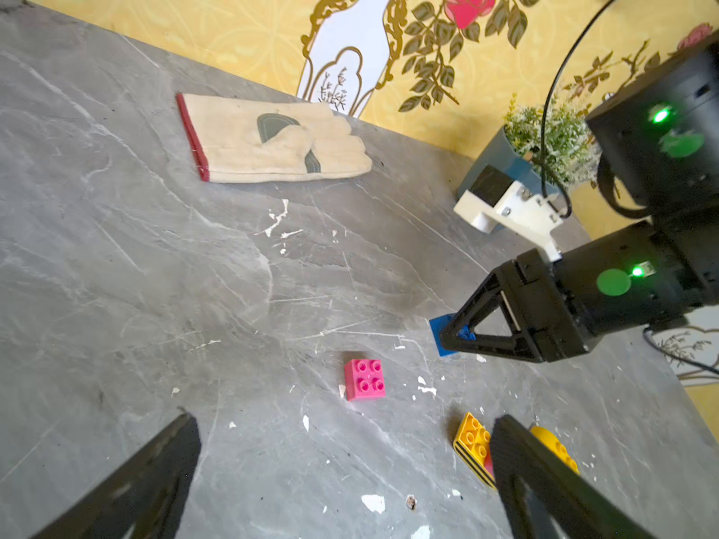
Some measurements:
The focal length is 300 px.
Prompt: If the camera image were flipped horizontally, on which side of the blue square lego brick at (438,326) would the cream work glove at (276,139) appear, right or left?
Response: Right.

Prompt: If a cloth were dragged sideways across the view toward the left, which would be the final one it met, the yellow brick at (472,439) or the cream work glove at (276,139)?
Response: The cream work glove.

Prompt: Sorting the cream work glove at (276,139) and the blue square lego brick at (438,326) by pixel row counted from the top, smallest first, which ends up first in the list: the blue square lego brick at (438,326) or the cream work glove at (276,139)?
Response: The cream work glove.

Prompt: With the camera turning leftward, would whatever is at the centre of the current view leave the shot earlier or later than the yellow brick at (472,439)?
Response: Later.

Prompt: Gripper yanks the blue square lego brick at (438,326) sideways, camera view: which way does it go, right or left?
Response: Left.

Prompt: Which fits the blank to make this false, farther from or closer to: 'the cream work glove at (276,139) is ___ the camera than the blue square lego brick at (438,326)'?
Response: Closer to.

